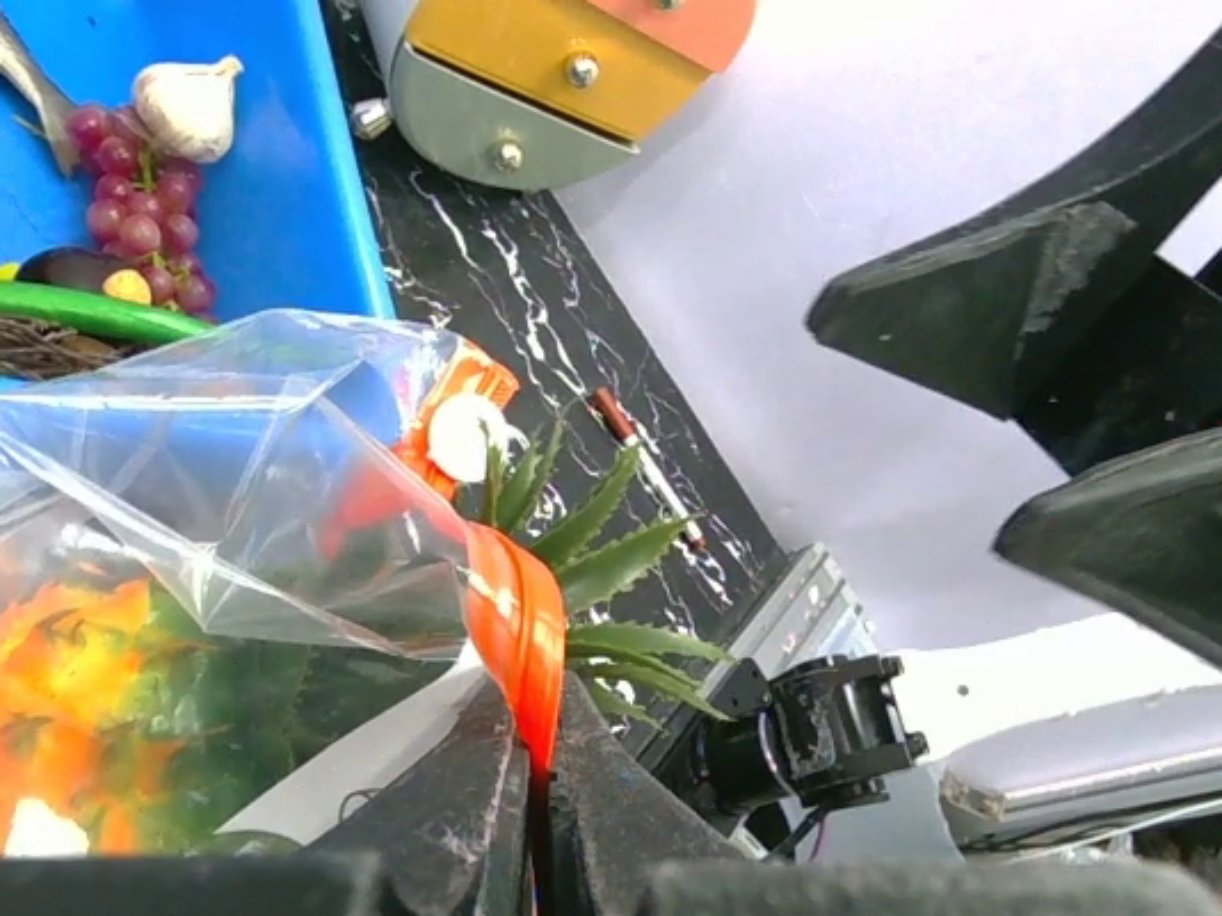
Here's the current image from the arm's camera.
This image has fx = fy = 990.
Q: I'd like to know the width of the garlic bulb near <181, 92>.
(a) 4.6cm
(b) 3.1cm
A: a
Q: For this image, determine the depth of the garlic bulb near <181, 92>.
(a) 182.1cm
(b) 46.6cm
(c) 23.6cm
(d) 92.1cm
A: b
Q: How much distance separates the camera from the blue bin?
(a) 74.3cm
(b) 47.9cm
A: b
